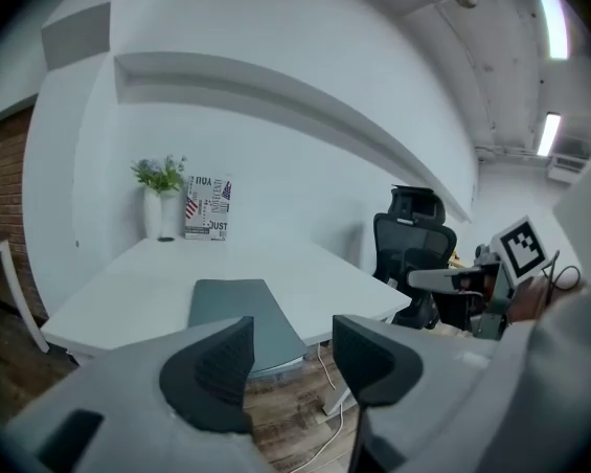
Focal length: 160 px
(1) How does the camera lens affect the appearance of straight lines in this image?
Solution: The wide-angle lens makes straight lines appear curved, particularly towards the edges of the image.
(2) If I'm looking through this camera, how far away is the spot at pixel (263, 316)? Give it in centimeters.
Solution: That's 24.6 cm.
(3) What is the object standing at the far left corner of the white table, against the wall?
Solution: It is a white vase holding green foliage and small flowers.
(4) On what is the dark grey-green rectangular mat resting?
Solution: On the white table.
